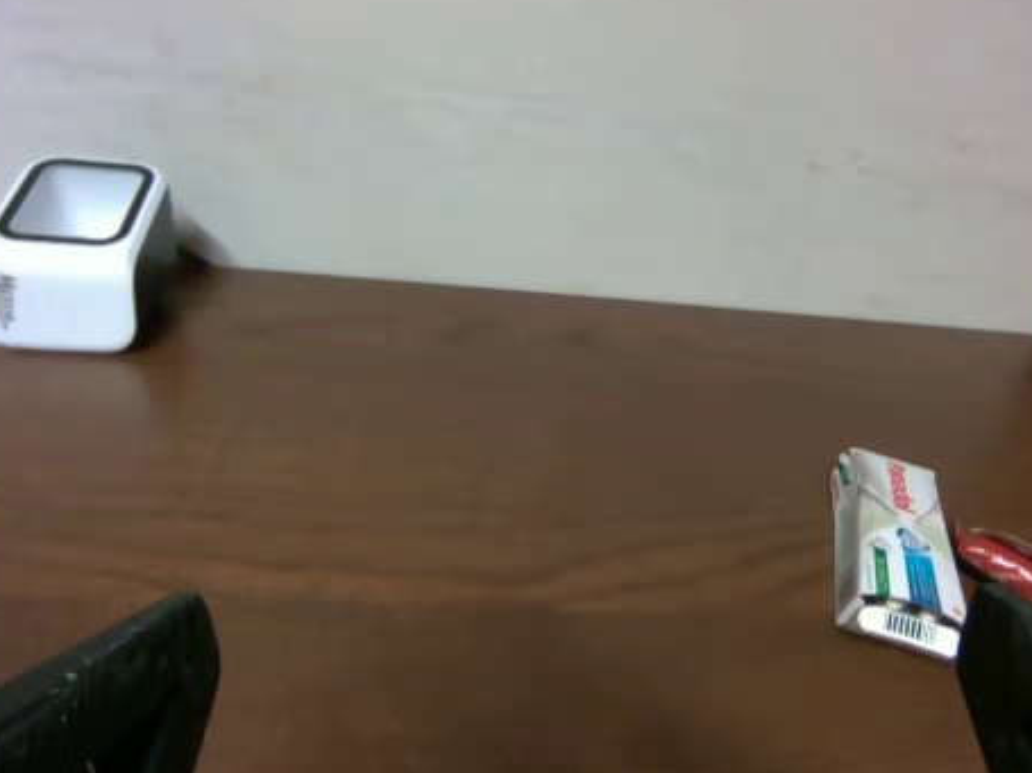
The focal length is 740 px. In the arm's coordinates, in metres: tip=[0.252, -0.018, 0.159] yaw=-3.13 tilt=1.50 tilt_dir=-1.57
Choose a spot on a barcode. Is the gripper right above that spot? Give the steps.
Barcode: pixel (906, 626)
Spot straight below the gripper: below the image
Gap right in the image ≈ 0.159 m
Gap up in the image ≈ 0.165 m
Image right, in the arm's axes = (cos(yaw), sin(yaw)) = (cos(-3.13), sin(-3.13)) = (-1.000, -0.012)
Image up, in the arm's axes = (-sin(yaw), cos(yaw)) = (0.012, -1.000)
Move = gap right × image right + gap up × image up = 0.159 × (-1.000, -0.012) + 0.165 × (0.012, -1.000) = (-0.157, -0.167) m
Target = tip + move = (0.252, -0.018) + (-0.157, -0.167) = (0.095, -0.185) m
Length of the move = √((-0.157)² + (-0.167)²) = 0.229 m
Lined up (within 0.02 m)? 0.229 ≥ 0.02, so no
